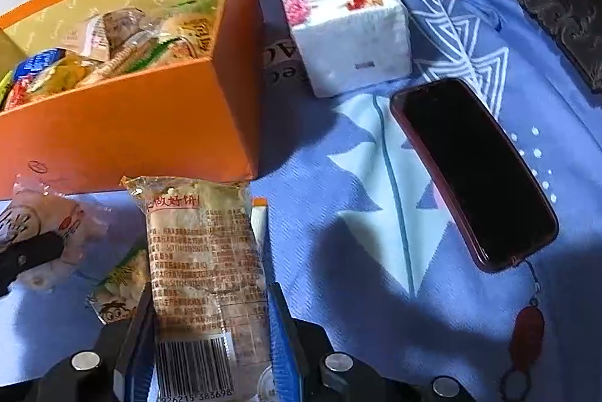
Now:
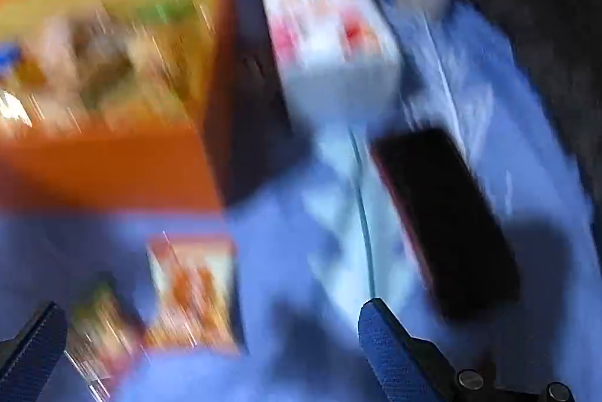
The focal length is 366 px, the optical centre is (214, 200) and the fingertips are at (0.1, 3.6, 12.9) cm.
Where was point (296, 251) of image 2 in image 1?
[324, 201]
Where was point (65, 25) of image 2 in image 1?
[97, 17]
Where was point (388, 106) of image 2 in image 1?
[404, 65]
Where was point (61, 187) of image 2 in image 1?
[97, 151]
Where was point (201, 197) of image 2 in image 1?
[233, 160]
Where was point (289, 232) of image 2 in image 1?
[317, 183]
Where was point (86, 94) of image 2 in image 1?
[118, 70]
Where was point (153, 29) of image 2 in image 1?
[177, 15]
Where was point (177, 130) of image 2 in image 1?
[194, 66]
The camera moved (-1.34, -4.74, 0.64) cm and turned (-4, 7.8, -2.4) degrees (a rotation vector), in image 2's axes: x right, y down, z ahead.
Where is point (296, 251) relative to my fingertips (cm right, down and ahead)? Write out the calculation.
Match in image 1: (324, 201)
Lens distortion: small
With the camera's turn undone = (324, 201) rotated by (4, -7.8, 2.4) degrees = (272, 179)
Parallax in y = 179 - 251 = -72 px
Pixels from centre = 179 - 200 = -21 px
Depth = (focal length * move down - pixels from centre * move ahead) / parallax = (366 * (-4.74) - (-21) * 0.64) / (-72) = (-1734.84 - (-13.44)) / (-72) = -1721.4 / (-72) = 23.9 cm
Right of the camera ≈ 5.5 cm
Down from the camera ≈ 3.4 cm
Offset = (right, down, depth) - fingertips = (5.5, 3.4, 23.9) - (0.1, 3.6, 12.9) = (5.4, -0.2, 11.0) cm
Would the fingertips close on that exact spot? no
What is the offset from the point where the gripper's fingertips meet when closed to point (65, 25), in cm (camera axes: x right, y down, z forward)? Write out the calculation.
Match in image 1: (97, 17)
Lens distortion: too large to triangulate
Estimated depth ≈ 26.0 cm
Right of the camera ≈ -12.3 cm
Down from the camera ≈ -14.5 cm
Offset = (right, down, depth) - fingertips = (-12.3, -14.5, 26.0) - (0.1, 3.6, 12.9) = (-12.4, -18.1, 13.1) cm
Would the fingertips close on that exact spot? no
